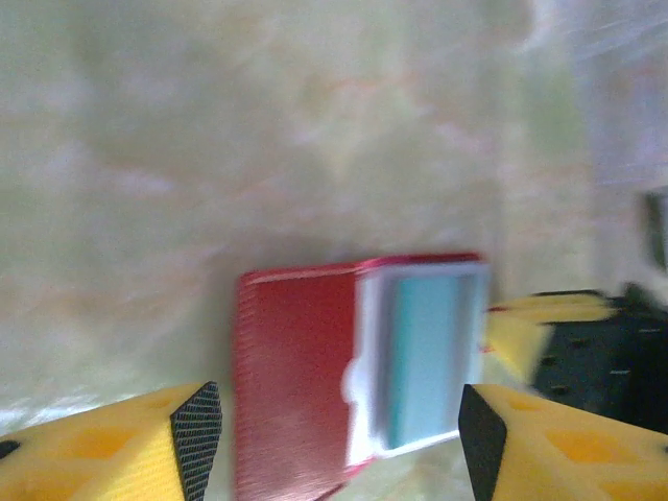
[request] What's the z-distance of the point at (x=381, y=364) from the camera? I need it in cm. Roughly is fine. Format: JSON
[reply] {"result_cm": 20}
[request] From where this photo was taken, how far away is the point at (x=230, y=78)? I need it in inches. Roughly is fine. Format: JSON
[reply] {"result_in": 6}
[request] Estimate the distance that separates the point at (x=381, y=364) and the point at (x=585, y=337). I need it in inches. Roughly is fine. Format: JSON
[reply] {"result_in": 4}
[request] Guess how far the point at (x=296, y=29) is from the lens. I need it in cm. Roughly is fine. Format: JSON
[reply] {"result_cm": 16}
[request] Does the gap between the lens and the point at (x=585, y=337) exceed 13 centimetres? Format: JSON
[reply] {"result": true}
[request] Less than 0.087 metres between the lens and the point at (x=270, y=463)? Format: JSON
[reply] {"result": false}
